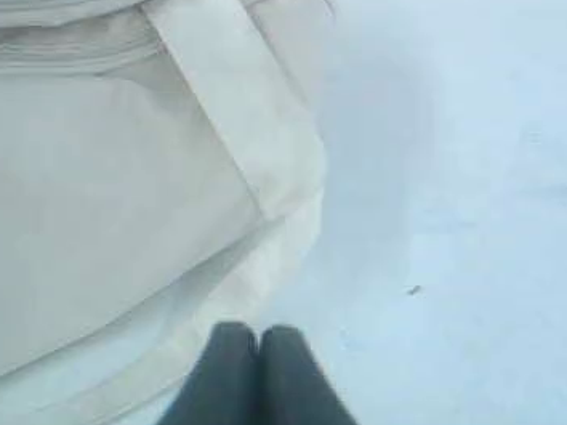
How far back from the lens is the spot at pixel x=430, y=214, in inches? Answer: Approximately 15.4 in.
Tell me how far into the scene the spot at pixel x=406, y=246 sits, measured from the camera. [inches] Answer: It's 14.7 in away.
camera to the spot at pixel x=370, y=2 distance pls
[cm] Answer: Looks like 57.4 cm.
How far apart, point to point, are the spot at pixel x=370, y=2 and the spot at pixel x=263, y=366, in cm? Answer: Approximately 50.7 cm.
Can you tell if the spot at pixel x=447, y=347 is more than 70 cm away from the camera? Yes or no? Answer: no
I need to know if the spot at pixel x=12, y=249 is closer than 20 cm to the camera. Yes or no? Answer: no
